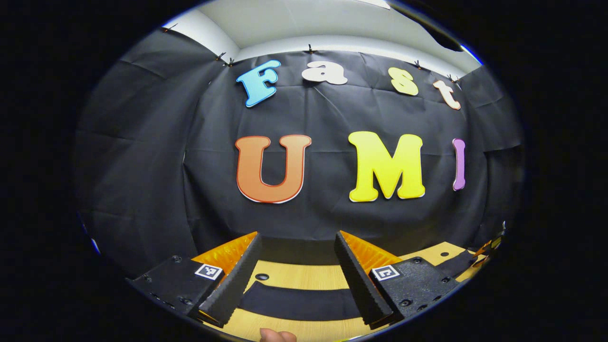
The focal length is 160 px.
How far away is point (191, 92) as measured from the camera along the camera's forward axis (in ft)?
1.716

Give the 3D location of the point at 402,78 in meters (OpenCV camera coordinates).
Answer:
(0.538, -0.581, 0.522)

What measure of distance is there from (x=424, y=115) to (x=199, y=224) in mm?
1253

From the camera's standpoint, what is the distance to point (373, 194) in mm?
504

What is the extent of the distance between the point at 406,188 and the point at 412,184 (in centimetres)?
3.5

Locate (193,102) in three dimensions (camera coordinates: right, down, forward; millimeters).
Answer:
(-569, -418, 557)

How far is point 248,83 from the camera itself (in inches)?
23.06

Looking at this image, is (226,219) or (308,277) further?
(226,219)

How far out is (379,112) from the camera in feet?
1.763

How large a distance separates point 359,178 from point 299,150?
0.812ft

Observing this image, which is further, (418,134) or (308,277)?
(418,134)

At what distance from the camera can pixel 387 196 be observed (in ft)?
1.630

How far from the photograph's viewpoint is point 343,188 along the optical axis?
20.50 inches

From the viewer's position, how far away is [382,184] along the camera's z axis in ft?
1.652

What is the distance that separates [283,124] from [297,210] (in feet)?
1.235

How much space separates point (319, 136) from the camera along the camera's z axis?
0.556 meters

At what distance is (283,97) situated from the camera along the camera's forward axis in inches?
22.67

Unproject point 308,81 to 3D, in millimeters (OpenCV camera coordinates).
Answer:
(26, -467, 568)

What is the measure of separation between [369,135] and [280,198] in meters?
0.430

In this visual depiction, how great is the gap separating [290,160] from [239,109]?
374mm

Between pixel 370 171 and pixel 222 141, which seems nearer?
pixel 370 171
